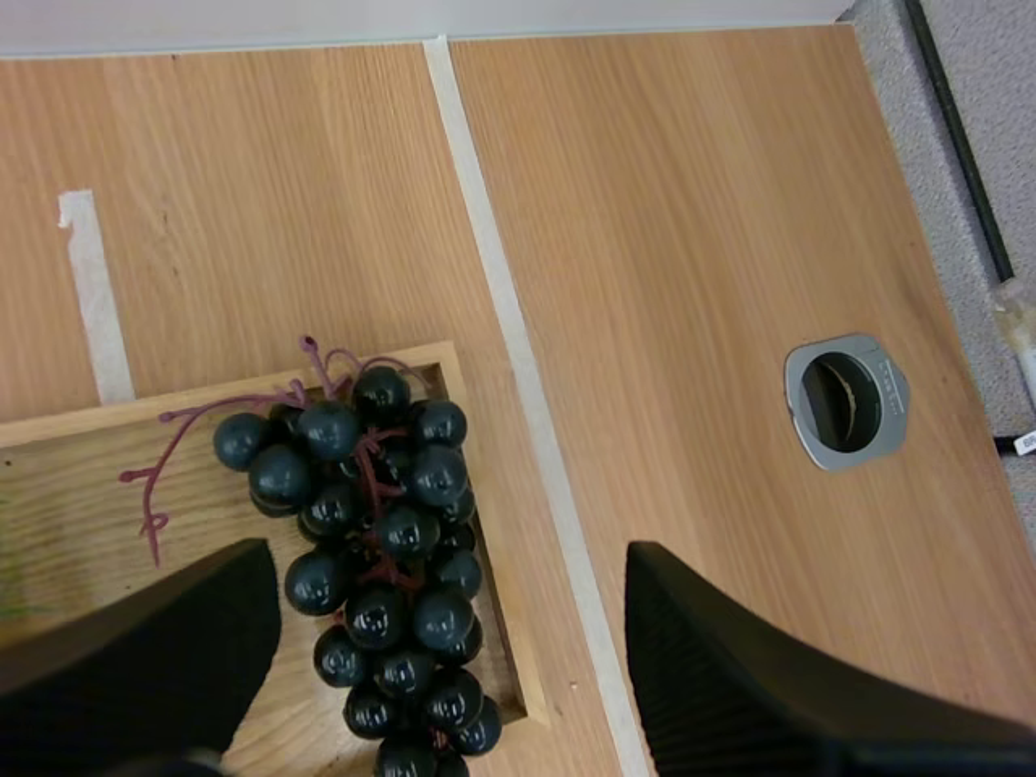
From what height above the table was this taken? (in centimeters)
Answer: 27.5
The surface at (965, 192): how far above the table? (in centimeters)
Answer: 2.8
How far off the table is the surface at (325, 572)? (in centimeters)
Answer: 5.8
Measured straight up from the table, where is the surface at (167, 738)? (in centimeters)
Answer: 17.6
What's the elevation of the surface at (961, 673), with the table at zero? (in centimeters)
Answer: 0.0
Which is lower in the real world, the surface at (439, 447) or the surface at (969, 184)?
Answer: surface at (969, 184)
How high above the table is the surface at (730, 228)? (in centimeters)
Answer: 0.0
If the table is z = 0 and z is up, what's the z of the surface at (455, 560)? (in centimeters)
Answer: 4.5
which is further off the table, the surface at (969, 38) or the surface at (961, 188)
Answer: surface at (969, 38)
